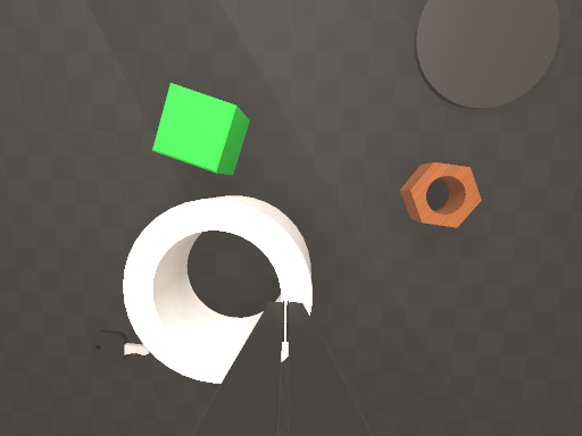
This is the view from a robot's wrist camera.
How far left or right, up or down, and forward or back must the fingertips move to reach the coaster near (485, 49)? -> 13cm right, 13cm up and 9cm forward to reach the coaster.
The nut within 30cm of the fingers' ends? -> Yes
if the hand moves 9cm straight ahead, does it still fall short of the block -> No
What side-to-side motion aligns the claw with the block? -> Close to 5cm left.
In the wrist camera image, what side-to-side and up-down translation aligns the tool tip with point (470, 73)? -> 12cm right and 12cm up, then it's aligned.
